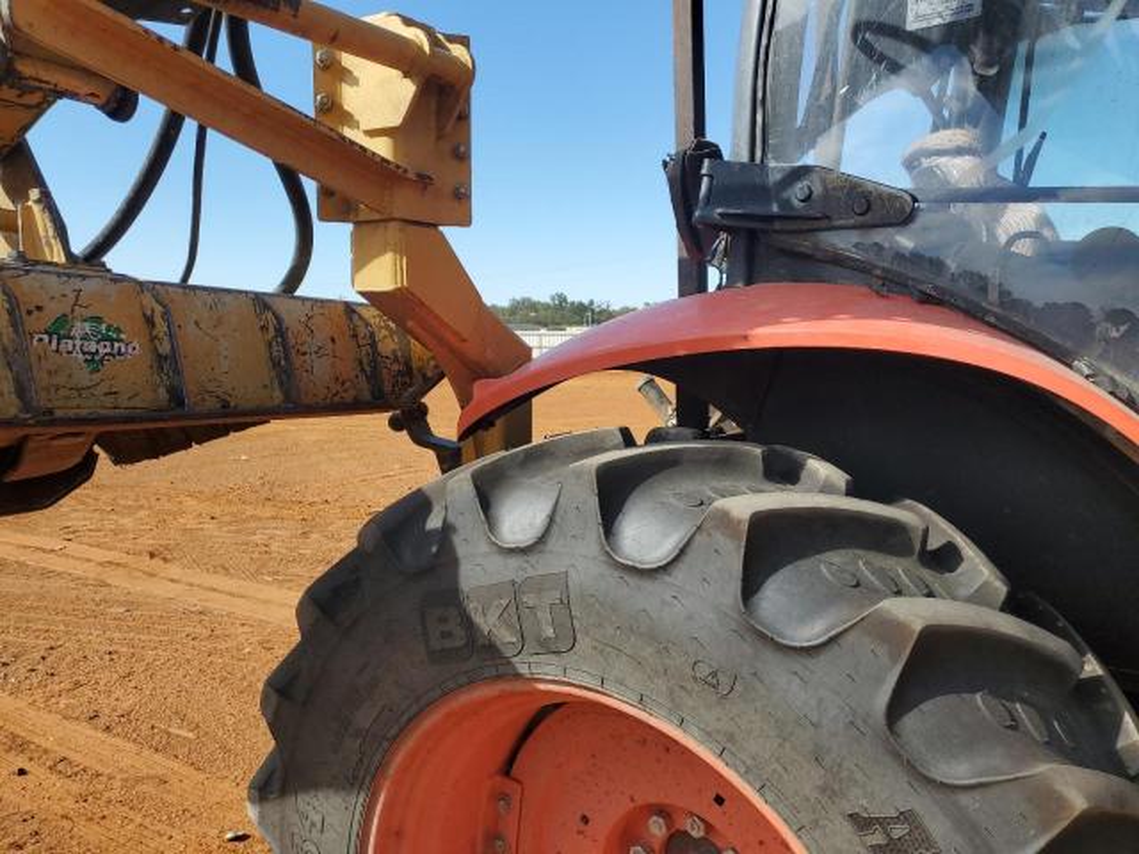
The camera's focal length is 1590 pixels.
Operator: distance camera the steering wheel @ x=894, y=66
Robot: Roughly 3.30m from the viewpoint.
